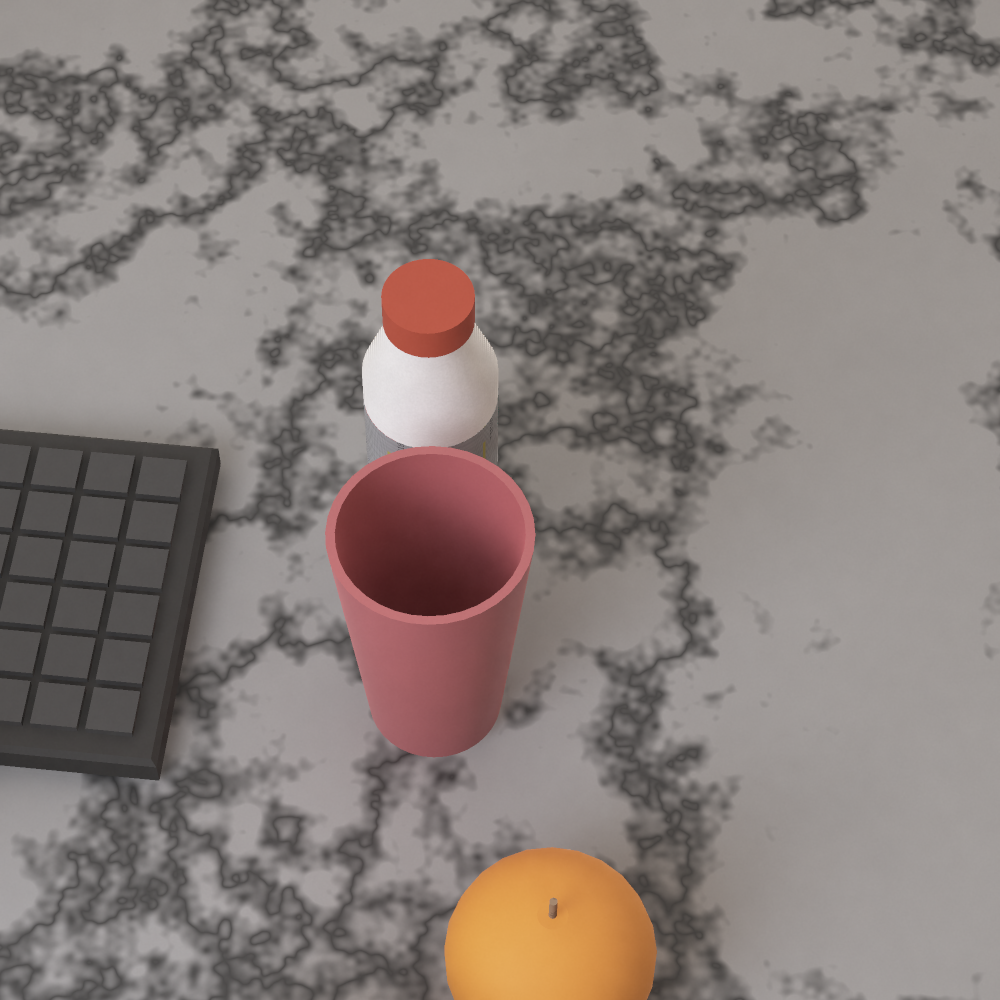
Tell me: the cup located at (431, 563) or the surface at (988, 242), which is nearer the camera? the cup located at (431, 563)
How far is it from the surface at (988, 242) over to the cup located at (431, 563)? around 283 mm
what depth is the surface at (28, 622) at around 893 mm
